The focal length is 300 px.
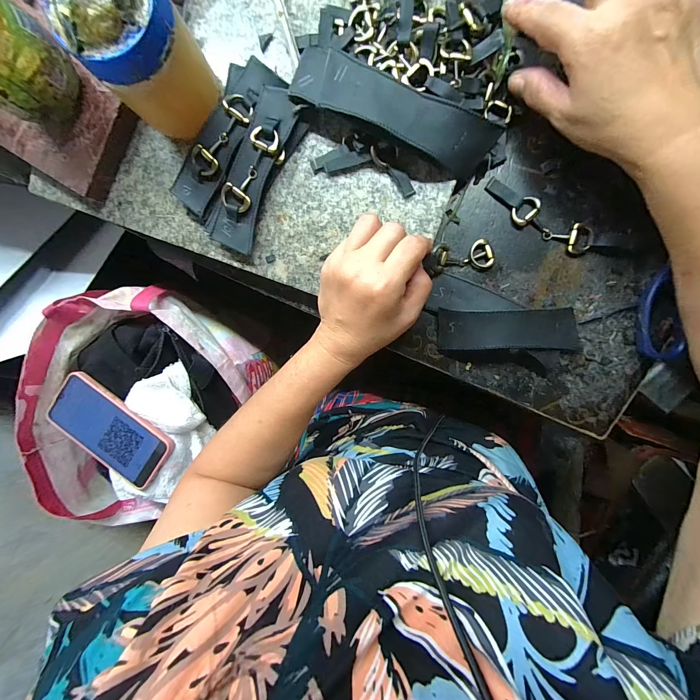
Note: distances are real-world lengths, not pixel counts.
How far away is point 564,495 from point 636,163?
78.5cm

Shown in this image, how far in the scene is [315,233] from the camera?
280mm

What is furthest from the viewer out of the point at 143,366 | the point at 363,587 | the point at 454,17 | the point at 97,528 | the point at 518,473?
the point at 97,528

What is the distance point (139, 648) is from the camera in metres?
0.162

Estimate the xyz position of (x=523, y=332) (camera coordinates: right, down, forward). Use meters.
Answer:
(0.149, -0.015, 0.259)

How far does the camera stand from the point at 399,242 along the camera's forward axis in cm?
22.6

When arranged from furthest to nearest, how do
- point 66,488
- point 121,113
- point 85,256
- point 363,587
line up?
1. point 85,256
2. point 66,488
3. point 121,113
4. point 363,587

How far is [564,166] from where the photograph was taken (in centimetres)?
25.9

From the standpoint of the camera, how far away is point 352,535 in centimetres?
23.3

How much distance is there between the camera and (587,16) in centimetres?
18.8

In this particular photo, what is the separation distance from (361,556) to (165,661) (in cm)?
11.9

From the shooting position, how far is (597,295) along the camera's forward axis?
10.59 inches

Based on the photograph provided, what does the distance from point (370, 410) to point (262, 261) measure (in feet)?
0.734

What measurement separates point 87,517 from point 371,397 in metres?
0.460

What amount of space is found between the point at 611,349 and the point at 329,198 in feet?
0.953

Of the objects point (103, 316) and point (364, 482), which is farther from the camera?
point (103, 316)

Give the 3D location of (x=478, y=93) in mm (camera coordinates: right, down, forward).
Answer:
(106, -211, 248)

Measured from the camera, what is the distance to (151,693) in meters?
0.148

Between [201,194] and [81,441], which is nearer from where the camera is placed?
[201,194]

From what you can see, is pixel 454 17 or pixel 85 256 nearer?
pixel 454 17

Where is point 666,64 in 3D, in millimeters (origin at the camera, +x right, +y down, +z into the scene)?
(190, -171, 181)

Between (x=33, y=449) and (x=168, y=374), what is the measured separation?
0.236m

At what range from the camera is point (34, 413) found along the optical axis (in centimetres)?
41.6
